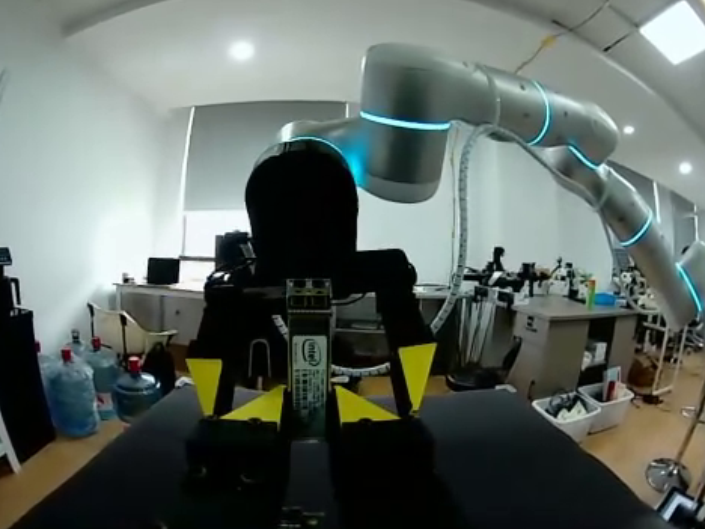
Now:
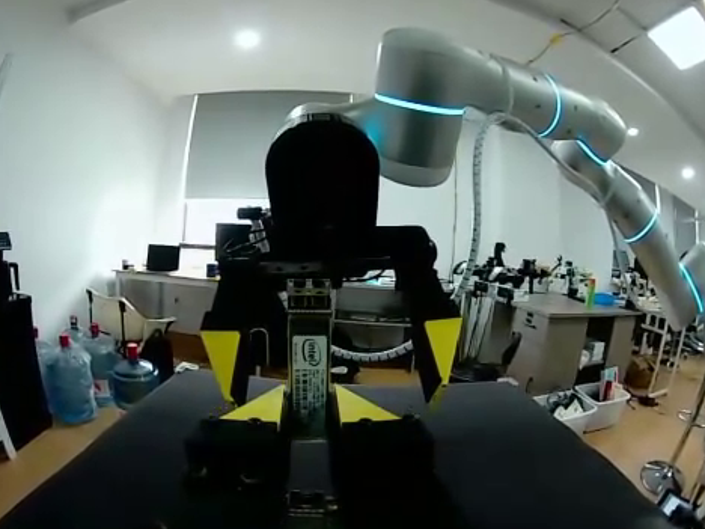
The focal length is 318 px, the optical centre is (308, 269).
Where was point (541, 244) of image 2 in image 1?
[540, 247]
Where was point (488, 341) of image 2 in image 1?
[490, 345]
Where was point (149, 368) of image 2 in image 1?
[151, 381]
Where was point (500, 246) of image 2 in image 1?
[499, 250]
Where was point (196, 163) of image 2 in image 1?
[194, 176]
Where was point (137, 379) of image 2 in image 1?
[140, 392]
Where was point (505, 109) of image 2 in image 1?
[492, 120]
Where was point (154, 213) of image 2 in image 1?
[153, 226]
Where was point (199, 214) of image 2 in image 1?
[198, 227]
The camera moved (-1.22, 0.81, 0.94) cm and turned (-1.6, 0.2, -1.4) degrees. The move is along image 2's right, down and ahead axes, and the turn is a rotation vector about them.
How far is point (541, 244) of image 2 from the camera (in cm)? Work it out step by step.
Same point in image 1: (540, 247)
Lens distortion: too large to triangulate
Estimated depth ≈ 256.6 cm
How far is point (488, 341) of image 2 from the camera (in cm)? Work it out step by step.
Same point in image 1: (490, 345)
Lens distortion: too large to triangulate
Estimated depth ≈ 203.4 cm
